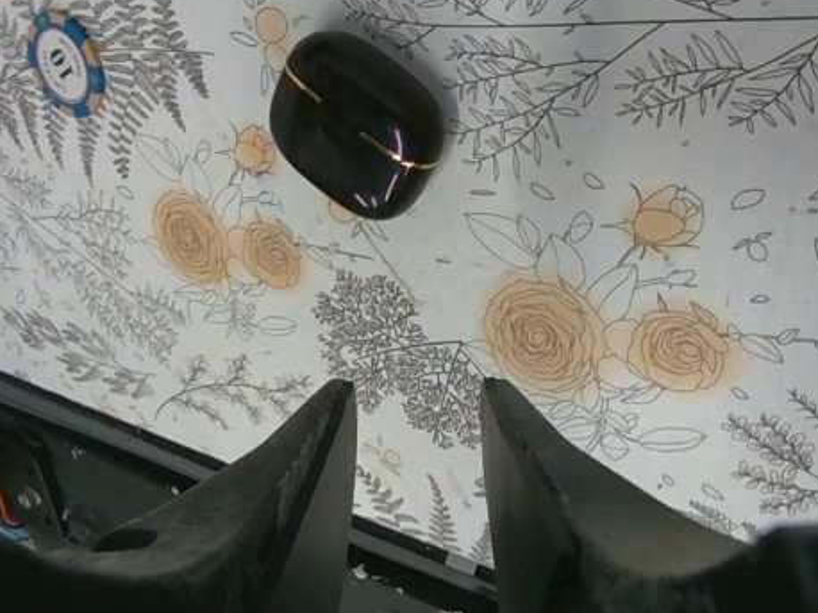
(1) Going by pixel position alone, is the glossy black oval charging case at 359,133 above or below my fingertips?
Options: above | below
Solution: above
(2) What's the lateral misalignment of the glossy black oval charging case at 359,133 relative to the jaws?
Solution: 0.016 m left.
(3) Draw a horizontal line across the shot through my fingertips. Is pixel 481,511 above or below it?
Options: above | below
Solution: below
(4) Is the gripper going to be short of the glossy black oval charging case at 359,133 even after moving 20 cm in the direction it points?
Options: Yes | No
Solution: No
